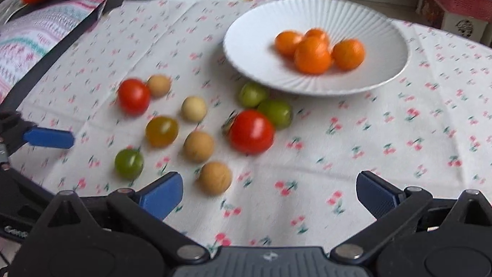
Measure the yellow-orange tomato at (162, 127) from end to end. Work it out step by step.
Physical span ≈ 2.9 cm
Edges: (162, 115), (162, 148)
Span in pixels = 148 − 115 = 33 px
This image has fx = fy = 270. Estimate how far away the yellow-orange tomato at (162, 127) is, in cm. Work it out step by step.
Depth = focal length × physical span / span in pixels = 270 × 2.9 / 33 = 23.7 cm
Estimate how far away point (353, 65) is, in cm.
27.3
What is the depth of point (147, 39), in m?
0.383
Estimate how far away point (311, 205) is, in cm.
19.1
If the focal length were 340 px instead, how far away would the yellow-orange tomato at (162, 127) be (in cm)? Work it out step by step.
Depth = focal length × physical span / span in pixels = 340 × 2.9 / 33 = 29.9 cm
